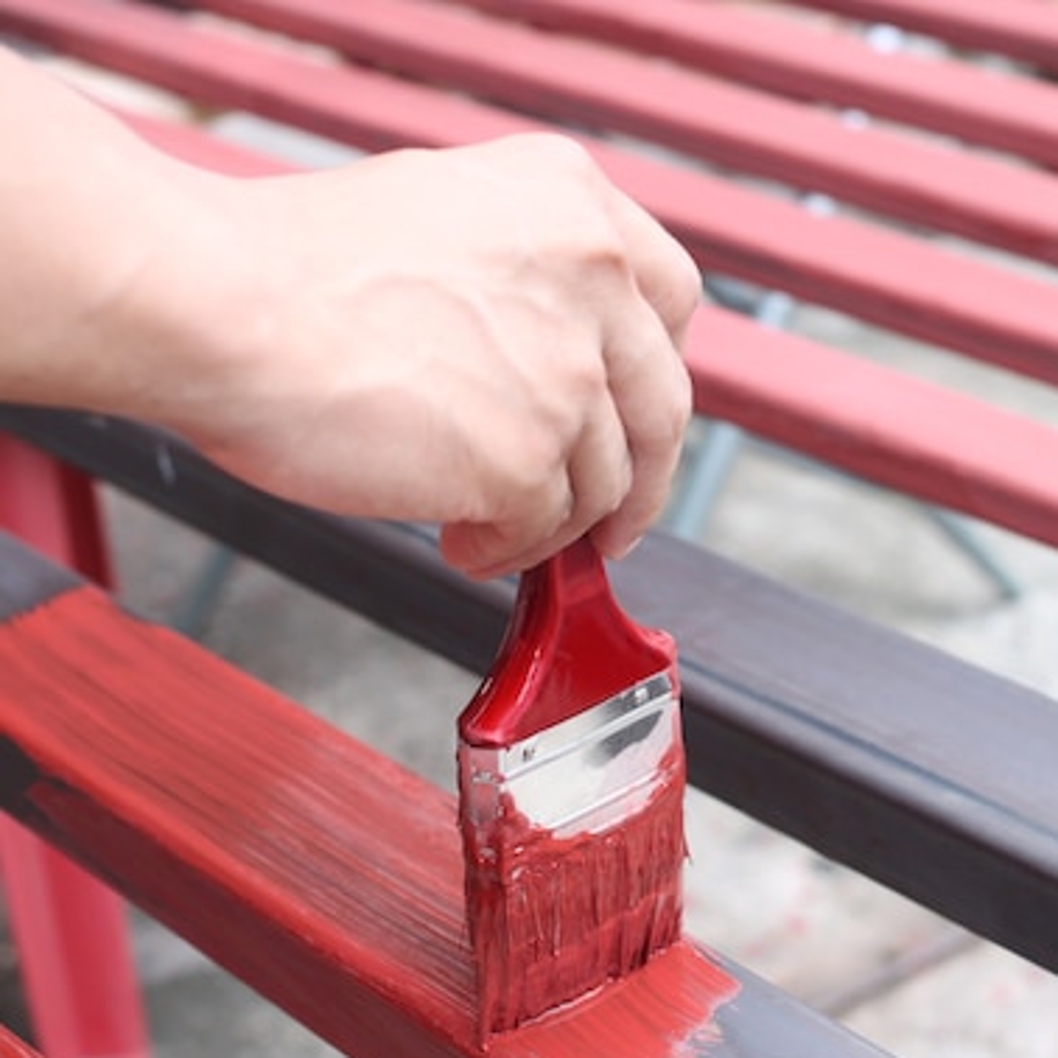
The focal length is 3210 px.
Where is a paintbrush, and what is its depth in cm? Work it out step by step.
Location: (569, 799)
Endpoints: (547, 1011), (586, 541)
Size in pixels = √((586 - 547)² + (1011 - 541)²) = 472 px
Physical size ≈ 10.5 cm
Distance = focal length × physical size / size in pixels = 3210 × 10.5 / 472 = 71.4 cm
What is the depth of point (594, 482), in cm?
67.7
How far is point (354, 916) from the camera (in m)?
0.788
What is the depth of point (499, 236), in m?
0.666
